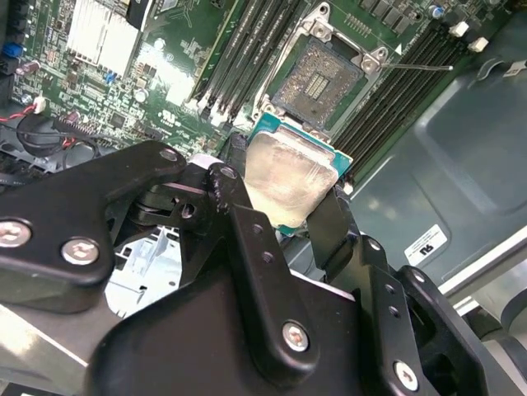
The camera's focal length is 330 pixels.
**Question:** Would you mind estimating how wide the chip at (x=323, y=77) is in mm? No need to be exact. Answer in JSON.
**Answer:** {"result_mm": 46}

